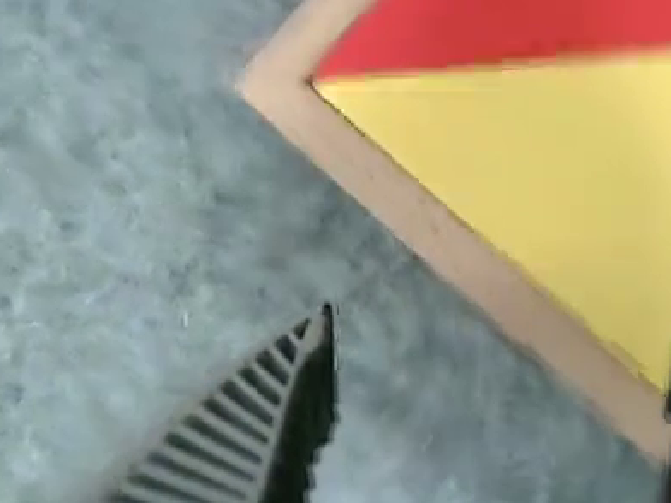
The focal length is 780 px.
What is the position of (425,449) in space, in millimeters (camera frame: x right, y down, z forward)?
(16, 35, 141)

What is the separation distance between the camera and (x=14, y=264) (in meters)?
0.155

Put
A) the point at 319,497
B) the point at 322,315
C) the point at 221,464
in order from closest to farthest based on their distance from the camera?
the point at 221,464, the point at 322,315, the point at 319,497

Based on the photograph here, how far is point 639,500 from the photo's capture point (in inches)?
5.29

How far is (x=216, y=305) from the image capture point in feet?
0.478

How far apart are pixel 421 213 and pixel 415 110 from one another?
1.7cm

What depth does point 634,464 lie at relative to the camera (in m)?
0.134

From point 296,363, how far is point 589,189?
0.054 meters

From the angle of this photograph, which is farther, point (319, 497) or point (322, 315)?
point (319, 497)

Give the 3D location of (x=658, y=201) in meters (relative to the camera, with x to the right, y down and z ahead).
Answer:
(0.051, -0.008, 0.120)

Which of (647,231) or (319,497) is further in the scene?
(319,497)

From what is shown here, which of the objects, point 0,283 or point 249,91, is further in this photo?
point 0,283

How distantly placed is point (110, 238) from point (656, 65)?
0.101 m

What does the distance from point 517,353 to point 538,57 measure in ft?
0.167

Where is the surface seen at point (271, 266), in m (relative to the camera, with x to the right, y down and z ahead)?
(-0.012, 0.003, 0.143)

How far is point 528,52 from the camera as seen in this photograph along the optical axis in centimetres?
12.2

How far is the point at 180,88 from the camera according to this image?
0.144 m

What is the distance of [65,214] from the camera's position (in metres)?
0.152

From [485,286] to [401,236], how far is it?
1.6cm

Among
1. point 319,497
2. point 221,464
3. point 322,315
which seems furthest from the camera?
point 319,497

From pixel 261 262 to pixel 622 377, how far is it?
65mm

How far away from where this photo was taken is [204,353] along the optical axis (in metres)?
0.147

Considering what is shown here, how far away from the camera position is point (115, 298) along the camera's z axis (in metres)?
0.151
